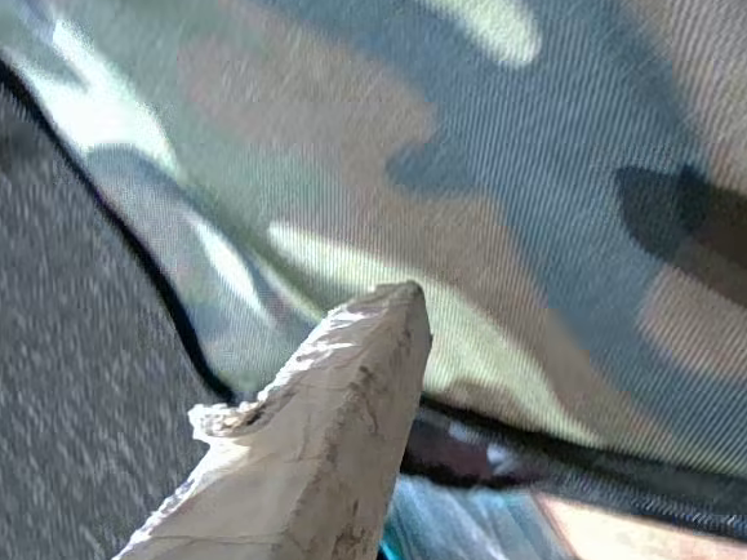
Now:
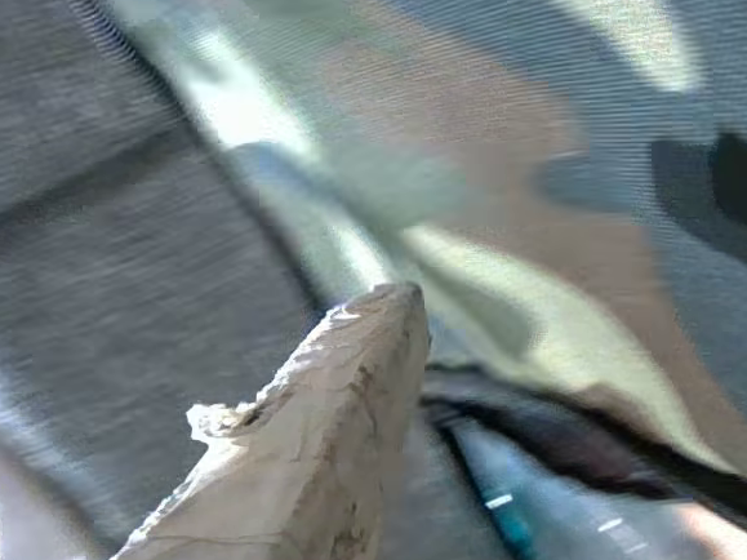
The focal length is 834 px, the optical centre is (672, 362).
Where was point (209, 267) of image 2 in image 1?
[60, 279]
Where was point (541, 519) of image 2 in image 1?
[416, 544]
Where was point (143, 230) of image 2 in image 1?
out of view
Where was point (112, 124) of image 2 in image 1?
out of view
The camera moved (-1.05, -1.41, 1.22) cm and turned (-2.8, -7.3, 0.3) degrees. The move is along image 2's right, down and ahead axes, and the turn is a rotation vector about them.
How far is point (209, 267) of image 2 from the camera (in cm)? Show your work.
Match in image 1: (60, 279)
Lens distortion: small
With the camera's turn undone = (60, 279) rotated by (2.8, 7.3, -0.3) degrees = (207, 248)
Parallax in y = 248 - 267 = -19 px
Pixels from centre = 248 - 362 = -114 px
Depth = (focal length · move down - pixels from centre · move ahead) / parallax = (834 · (-1.41) - (-114) · 1.22) / (-19) = (-1175.94 - (-139.08)) / (-19) = -1036.86 / (-19) = 54.6 cm
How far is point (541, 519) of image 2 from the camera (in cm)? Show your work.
Match in image 1: (416, 544)
Lens distortion: small
With the camera's turn undone = (416, 544) rotated by (2.8, 7.3, -0.3) degrees = (531, 498)
Parallax in y = 498 - 519 = -21 px
Pixels from centre = 498 - 362 = 136 px
Depth = (focal length · move down - pixels from centre · move ahead) / parallax = (834 · (-1.41) - 136 · 1.22) / (-21) = (-1175.94 - 165.92) / (-21) = -1341.86 / (-21) = 63.9 cm
